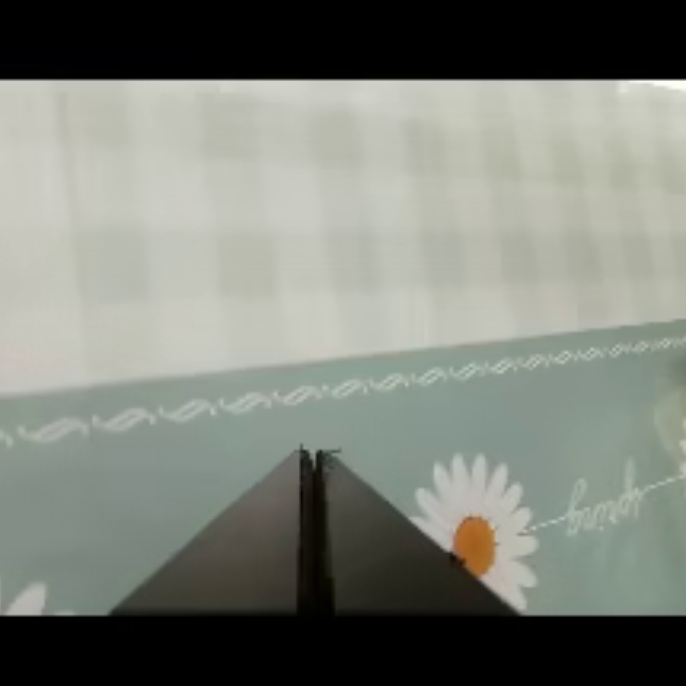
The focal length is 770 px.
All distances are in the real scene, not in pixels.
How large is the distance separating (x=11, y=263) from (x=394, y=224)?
0.244 meters

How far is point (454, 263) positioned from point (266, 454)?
0.202 meters

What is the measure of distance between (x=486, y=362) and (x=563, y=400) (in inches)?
3.23

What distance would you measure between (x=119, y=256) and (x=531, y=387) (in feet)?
1.018

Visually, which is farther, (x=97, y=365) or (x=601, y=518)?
(x=601, y=518)

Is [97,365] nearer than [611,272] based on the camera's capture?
Yes

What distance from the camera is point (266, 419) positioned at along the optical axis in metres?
0.424

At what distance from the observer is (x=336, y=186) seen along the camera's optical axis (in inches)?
19.06

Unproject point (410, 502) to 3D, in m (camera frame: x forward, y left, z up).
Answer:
(0.473, -0.041, -0.099)

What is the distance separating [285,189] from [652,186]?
1.313ft

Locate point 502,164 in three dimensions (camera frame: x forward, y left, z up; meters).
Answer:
(0.584, -0.120, 0.135)

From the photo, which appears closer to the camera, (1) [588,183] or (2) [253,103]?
(2) [253,103]

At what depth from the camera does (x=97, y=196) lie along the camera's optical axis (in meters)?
0.389

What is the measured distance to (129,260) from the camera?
39.3 cm

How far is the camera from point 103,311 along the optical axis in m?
0.381

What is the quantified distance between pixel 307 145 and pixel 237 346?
0.140m

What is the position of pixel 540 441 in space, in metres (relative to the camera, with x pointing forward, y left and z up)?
(0.553, -0.142, -0.071)

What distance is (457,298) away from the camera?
0.530 m

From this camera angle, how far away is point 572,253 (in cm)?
61.5

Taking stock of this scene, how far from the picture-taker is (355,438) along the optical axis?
458 millimetres

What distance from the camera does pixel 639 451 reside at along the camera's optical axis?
0.619 metres
